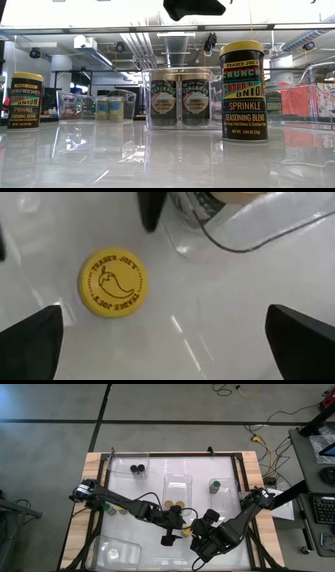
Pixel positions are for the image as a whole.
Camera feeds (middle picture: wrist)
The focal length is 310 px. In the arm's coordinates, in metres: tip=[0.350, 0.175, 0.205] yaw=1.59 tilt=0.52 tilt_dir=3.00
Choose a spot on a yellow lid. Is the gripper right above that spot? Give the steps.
Yellow lid: at (114, 283)
Spot straight below the gripper: (133, 320)
Gap right in the image ≈ -0.020 m
Gap up in the image ≈ 0.026 m
Image right, in the arm's axes = (cos(yaw), sin(yaw)) = (cos(1.59), sin(1.59)) = (-0.019, 1.000)
Image up, in the arm's axes = (-sin(yaw), cos(yaw)) = (-1.000, -0.019)
Move = gap right × image right + gap up × image up = -0.020 × (-0.019, 1.000) + 0.026 × (-1.000, -0.019) = (-0.026, -0.020) m
Target = tip + move = (0.350, 0.175) + (-0.026, -0.020) = (0.324, 0.155) m
Distance to move = √((-0.026)² + (-0.020)²) = 0.033 m
Lined up (within 0.02 m)? 0.033 ≥ 0.02, so no
